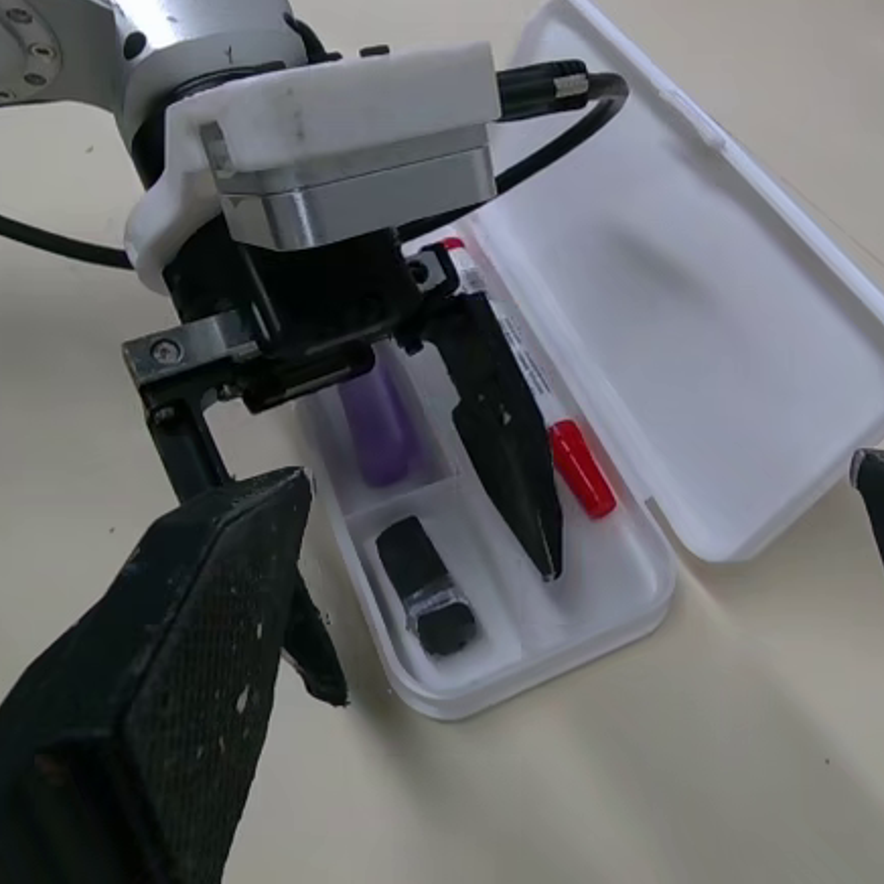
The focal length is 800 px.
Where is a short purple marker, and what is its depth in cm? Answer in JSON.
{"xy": [378, 424], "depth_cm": 25.2}
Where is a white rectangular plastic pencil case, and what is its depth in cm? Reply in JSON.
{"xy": [765, 349], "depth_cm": 22.4}
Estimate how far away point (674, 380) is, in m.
0.250
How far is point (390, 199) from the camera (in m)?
0.133
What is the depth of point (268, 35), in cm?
18.5
